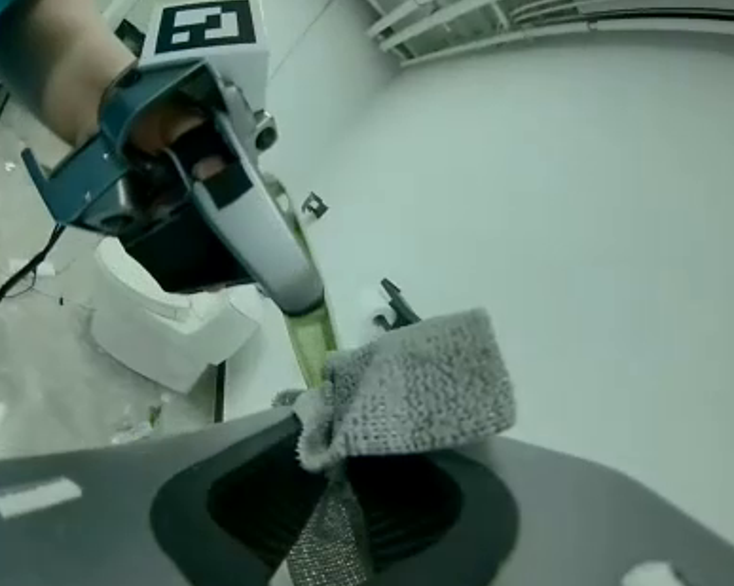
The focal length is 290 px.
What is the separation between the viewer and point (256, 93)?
143mm

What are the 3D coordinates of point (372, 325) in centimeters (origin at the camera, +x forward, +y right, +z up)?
(82.0, 1.6, -9.2)

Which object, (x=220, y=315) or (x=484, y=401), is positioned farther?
(x=220, y=315)

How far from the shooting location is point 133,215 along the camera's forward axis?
4.83 inches

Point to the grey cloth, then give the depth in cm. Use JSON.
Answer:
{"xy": [412, 387], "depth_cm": 7.2}

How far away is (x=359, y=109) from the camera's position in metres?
2.408

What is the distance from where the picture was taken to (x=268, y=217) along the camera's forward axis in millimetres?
115

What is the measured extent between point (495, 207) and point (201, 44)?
0.880 metres

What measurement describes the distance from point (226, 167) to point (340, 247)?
124.3cm

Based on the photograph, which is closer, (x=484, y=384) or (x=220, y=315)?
(x=484, y=384)

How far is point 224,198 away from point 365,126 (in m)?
2.374

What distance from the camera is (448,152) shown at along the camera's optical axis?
113.8 centimetres

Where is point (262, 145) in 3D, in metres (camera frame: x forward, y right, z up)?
(0.174, -0.072, 0.102)

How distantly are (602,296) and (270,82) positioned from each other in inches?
109.39

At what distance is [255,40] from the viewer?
10.7 cm

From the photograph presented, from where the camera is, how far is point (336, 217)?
1541 mm

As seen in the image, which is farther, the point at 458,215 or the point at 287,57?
the point at 287,57

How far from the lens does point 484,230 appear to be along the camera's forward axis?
2.675 ft
